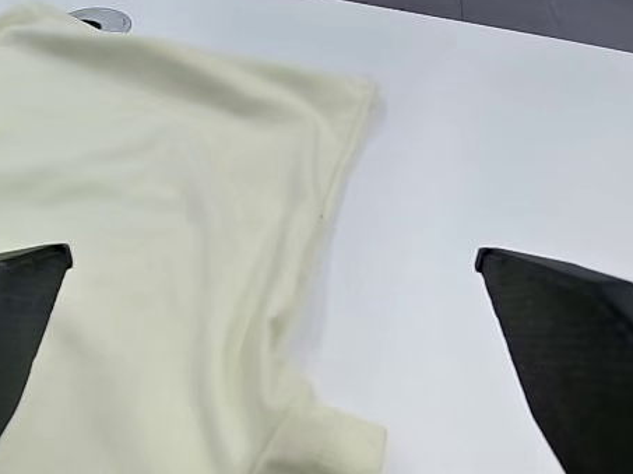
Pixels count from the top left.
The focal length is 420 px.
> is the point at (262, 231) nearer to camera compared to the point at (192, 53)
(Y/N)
Y
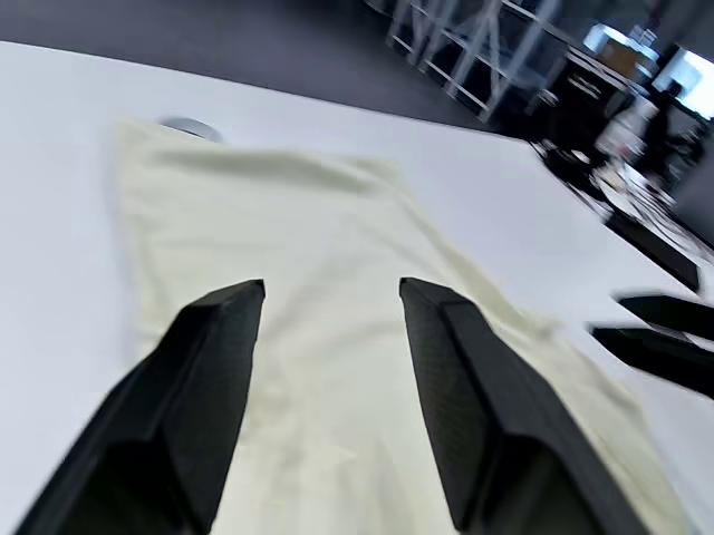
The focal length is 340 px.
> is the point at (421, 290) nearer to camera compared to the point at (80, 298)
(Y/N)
Y
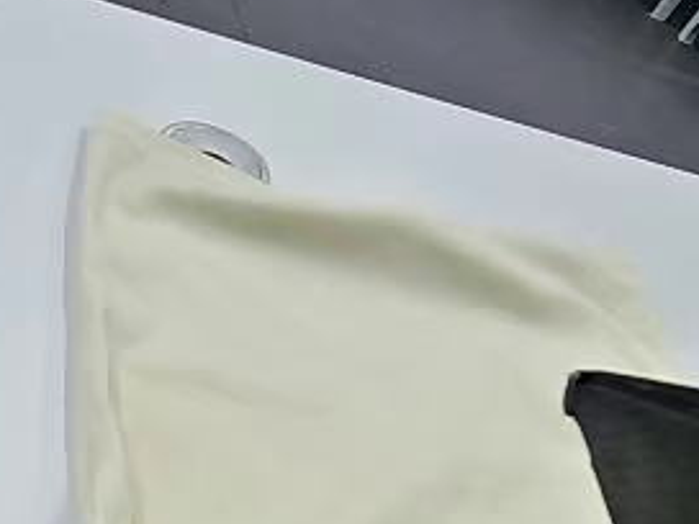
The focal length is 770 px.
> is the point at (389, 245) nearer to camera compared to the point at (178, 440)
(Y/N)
N
